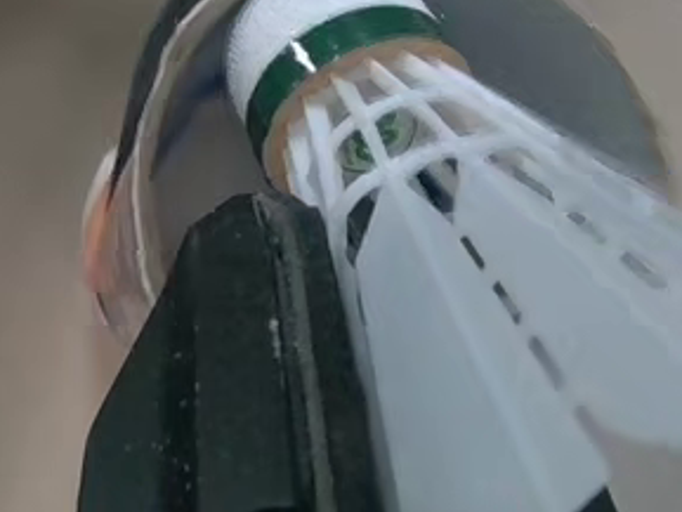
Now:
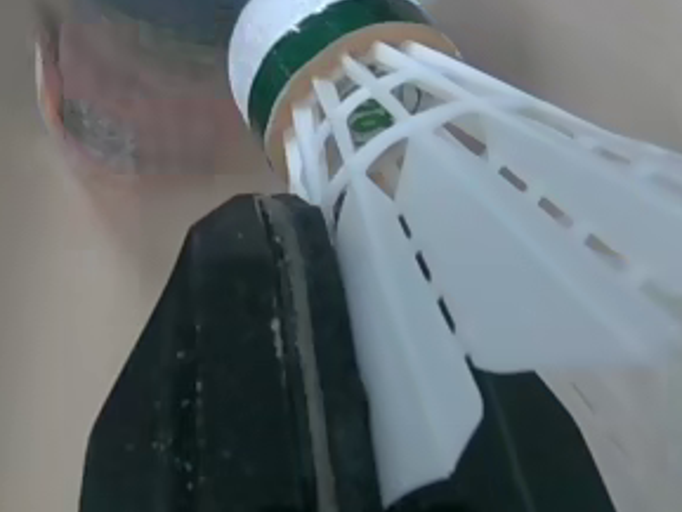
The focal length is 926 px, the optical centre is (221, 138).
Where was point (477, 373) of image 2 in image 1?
on the gripper
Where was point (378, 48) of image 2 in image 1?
on the gripper
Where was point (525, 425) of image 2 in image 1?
on the gripper
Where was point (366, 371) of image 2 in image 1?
on the gripper
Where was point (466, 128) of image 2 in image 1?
on the gripper
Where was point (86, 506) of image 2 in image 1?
on the gripper
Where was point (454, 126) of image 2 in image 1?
on the gripper
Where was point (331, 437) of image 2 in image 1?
on the gripper
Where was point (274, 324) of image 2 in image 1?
on the gripper
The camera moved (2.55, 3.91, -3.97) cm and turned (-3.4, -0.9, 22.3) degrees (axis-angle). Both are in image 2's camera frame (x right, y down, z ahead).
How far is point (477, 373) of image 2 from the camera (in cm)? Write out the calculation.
Match in image 1: it moves with the camera, so can't triangulate
Depth ≈ 6.4 cm
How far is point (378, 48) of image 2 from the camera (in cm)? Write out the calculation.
Match in image 1: it moves with the camera, so can't triangulate
Depth ≈ 9.7 cm
